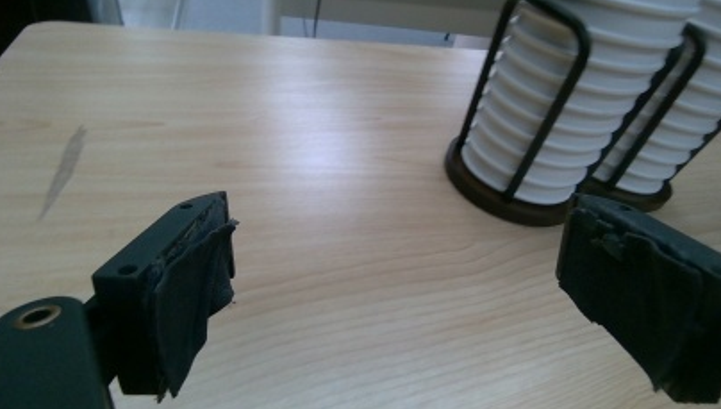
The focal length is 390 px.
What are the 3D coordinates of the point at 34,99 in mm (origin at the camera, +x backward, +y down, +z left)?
(-284, -78, 242)

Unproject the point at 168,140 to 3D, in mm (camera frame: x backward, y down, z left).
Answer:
(-274, -46, 137)

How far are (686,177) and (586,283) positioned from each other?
382 millimetres

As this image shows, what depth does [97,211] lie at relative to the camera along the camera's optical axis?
0.214m

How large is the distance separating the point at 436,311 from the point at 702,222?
0.875 ft

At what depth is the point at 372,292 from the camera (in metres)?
0.206

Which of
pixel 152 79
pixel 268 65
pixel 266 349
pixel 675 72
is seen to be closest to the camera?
pixel 266 349

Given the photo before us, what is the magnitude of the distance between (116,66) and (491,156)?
328 millimetres

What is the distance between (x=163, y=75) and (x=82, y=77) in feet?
0.200

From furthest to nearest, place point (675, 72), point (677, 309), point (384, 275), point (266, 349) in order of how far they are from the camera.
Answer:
point (675, 72)
point (384, 275)
point (266, 349)
point (677, 309)

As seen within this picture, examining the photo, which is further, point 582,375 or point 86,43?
point 86,43

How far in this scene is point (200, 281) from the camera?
0.080 meters

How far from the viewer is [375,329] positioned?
189 mm

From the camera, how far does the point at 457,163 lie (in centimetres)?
29.4

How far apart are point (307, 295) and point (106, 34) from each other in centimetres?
36.9

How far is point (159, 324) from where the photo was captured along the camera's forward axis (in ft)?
0.215

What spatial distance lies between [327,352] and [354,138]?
188mm

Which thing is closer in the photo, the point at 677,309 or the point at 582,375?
the point at 677,309

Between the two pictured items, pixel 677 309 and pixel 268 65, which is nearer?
pixel 677 309

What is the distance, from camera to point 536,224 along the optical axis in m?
0.269

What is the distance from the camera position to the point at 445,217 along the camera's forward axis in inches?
10.36

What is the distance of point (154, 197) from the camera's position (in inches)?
9.06

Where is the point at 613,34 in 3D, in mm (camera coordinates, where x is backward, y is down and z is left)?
(-194, -85, -126)
